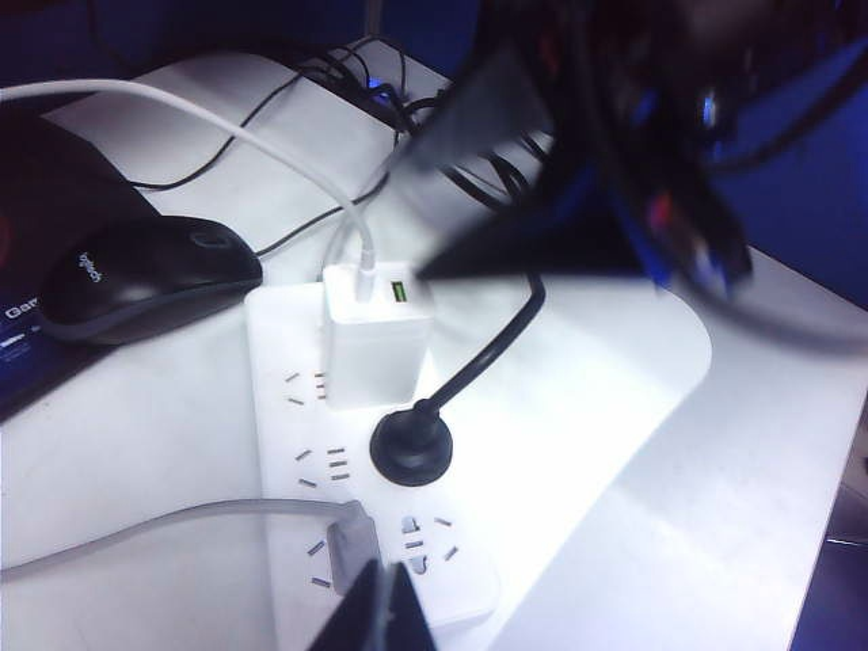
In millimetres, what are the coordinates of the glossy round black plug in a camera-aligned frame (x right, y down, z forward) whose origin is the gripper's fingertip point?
(-6, 13, 177)
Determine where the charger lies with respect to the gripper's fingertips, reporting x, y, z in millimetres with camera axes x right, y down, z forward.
(-20, -33, 163)
